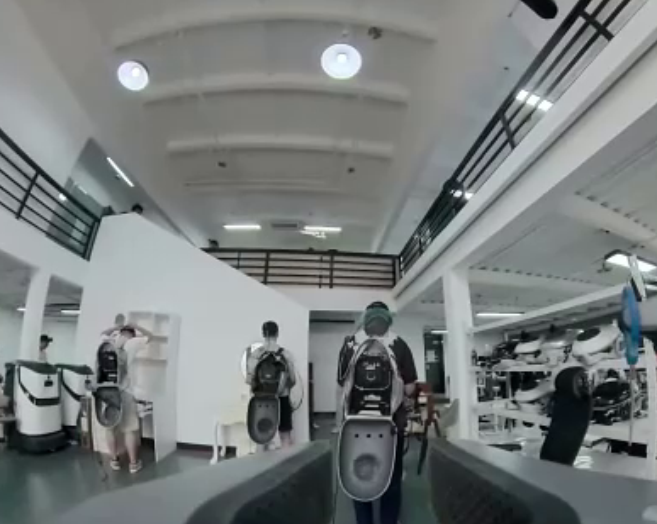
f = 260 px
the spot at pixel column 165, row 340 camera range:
3.2 metres
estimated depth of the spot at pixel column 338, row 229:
8.5 metres
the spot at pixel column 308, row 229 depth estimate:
8.3 metres
